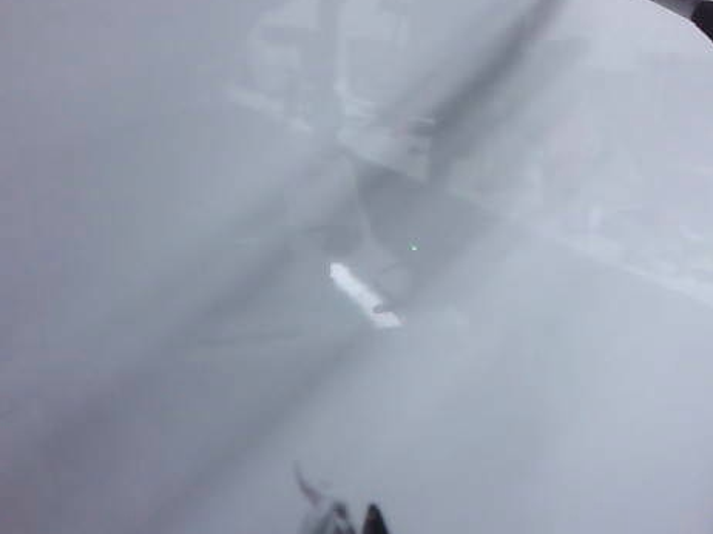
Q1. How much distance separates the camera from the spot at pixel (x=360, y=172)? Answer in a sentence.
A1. The distance between the lens and the spot at pixel (x=360, y=172) is 40.7 centimetres.

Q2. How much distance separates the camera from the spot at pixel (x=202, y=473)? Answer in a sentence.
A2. The distance between the lens and the spot at pixel (x=202, y=473) is 45.2 centimetres.

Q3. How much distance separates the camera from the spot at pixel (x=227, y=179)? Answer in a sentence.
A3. The distance between the lens and the spot at pixel (x=227, y=179) is 37.6 centimetres.

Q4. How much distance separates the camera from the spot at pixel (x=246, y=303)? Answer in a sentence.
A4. The distance between the lens and the spot at pixel (x=246, y=303) is 41.3 centimetres.

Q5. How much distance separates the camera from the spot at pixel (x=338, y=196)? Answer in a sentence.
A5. The distance between the lens and the spot at pixel (x=338, y=196) is 40.8 centimetres.

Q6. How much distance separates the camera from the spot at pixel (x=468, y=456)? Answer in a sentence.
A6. The distance between the lens and the spot at pixel (x=468, y=456) is 54.3 centimetres.

